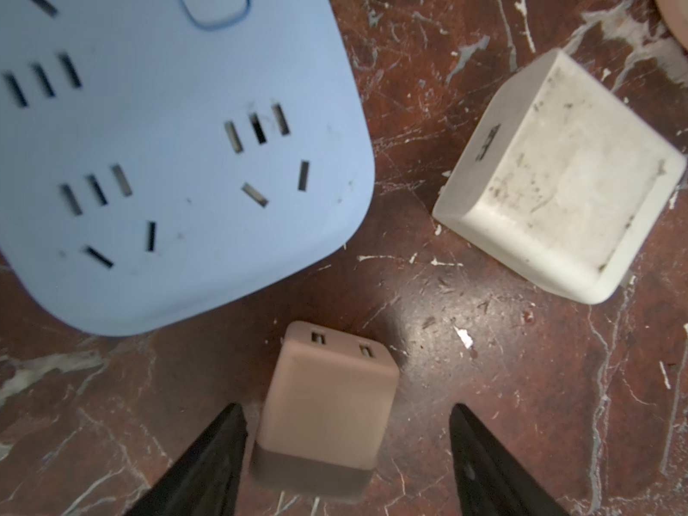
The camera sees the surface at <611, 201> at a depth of 9 cm.
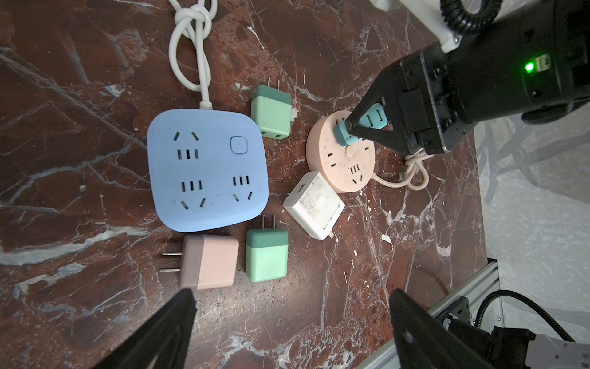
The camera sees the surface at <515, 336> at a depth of 32 cm.
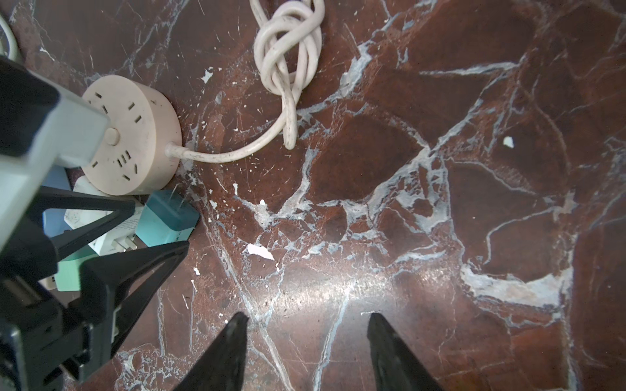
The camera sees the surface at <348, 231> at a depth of 18 cm.
